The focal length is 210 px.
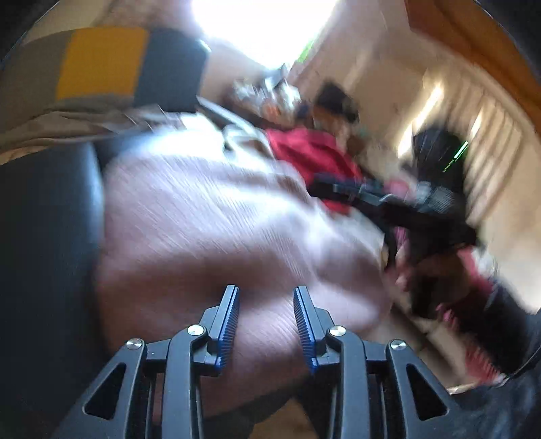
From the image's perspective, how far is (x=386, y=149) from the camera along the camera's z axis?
231.6cm

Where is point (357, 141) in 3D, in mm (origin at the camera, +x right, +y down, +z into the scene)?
(1237, -1249, 2426)

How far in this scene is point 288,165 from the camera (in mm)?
493

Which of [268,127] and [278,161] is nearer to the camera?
[278,161]

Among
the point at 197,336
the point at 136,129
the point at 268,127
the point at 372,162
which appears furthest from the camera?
the point at 372,162

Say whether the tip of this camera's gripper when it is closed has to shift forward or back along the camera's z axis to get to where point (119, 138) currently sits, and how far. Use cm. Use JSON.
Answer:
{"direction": "forward", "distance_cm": 23.0}

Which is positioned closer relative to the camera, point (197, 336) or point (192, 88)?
point (197, 336)

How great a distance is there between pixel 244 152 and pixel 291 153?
0.392ft

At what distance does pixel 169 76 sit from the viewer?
708mm

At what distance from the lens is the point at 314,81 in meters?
1.55

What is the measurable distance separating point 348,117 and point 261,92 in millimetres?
1376

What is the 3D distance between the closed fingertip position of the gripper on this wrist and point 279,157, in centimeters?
44.1

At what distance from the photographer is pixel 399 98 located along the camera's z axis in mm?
1958

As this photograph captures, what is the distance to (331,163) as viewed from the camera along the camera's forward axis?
0.51m

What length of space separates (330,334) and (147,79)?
109.2 cm

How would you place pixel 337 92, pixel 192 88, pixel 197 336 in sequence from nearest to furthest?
1. pixel 197 336
2. pixel 192 88
3. pixel 337 92

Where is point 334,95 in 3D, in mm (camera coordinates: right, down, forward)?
(821, -1655, 1992)

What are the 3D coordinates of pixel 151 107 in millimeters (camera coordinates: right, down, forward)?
(-500, -558, 689)

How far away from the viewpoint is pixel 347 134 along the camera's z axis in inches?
82.42

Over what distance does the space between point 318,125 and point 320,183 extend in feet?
6.22

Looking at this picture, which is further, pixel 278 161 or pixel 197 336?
pixel 278 161

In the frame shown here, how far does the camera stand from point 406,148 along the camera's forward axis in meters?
2.20

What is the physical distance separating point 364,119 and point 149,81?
2.71 meters

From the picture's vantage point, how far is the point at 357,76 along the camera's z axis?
2010mm

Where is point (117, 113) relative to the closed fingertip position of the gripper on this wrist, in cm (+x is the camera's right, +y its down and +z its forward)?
(-59.2, -51.7, 44.1)

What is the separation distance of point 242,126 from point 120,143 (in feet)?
1.96

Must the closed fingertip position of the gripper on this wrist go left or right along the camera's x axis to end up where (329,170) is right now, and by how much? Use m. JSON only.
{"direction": "right", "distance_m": 0.160}
